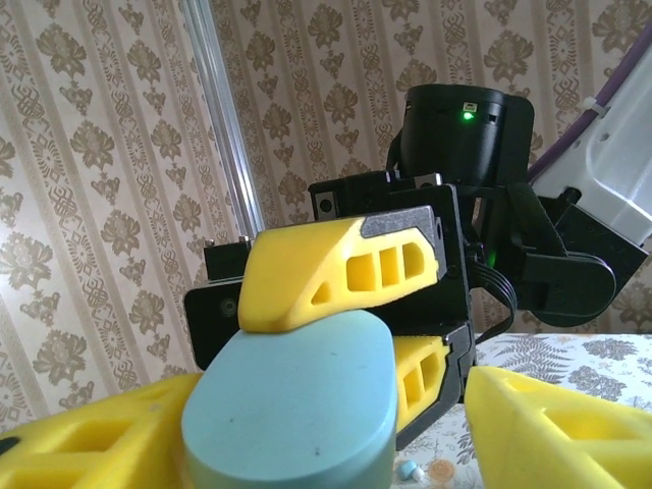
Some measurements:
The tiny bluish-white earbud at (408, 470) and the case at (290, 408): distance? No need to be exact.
~0.40 m
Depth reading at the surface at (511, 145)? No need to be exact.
About 0.22 m.
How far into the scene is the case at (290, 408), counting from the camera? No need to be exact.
0.07 m.
